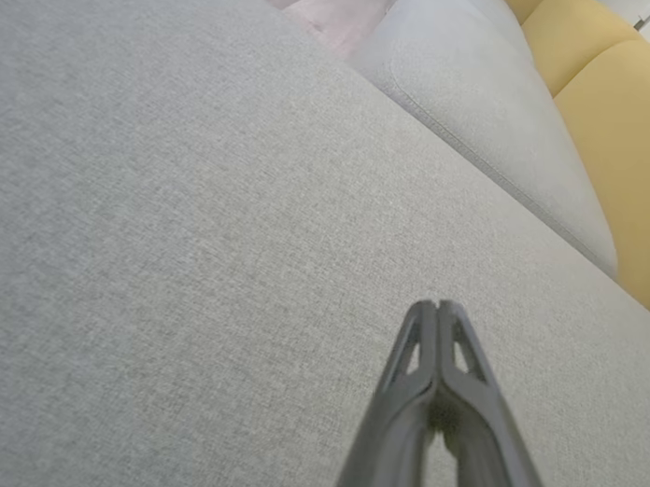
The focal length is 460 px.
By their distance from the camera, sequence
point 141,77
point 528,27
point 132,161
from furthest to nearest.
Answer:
point 528,27 → point 141,77 → point 132,161

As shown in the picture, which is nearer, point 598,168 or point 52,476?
point 52,476

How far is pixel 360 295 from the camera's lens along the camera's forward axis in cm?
24.7

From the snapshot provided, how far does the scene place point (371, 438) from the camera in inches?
2.65

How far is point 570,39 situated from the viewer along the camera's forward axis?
1679 mm

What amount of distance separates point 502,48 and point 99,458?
4.280 ft

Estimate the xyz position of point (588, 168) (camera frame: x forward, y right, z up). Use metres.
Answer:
(1.064, 0.663, 0.198)

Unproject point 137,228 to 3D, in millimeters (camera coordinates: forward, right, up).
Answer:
(212, -76, 6)

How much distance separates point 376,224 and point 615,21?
72.20 inches

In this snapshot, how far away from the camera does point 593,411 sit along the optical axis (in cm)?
28.6

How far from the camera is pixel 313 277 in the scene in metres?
0.240

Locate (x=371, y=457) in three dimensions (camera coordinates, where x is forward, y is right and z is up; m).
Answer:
(0.064, 0.006, -0.031)

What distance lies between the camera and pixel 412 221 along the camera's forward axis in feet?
1.039

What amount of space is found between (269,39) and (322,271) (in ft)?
0.783

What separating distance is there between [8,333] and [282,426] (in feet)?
0.317

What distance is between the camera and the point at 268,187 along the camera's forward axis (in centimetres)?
26.6

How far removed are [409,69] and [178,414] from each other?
621 millimetres

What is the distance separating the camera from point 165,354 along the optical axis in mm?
186

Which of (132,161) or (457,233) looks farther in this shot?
(457,233)

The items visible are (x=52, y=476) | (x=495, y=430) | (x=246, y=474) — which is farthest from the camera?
(x=246, y=474)

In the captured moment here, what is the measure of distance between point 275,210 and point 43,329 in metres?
0.118

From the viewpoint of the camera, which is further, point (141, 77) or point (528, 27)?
point (528, 27)

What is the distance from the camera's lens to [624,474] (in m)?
0.264
